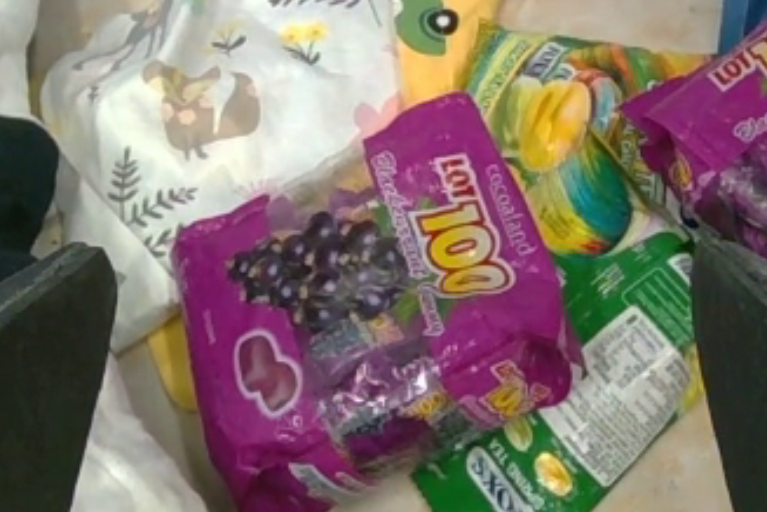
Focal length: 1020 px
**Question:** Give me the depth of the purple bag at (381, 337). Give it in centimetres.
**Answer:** About 40.2 cm.

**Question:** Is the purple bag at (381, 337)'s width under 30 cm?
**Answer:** Yes.

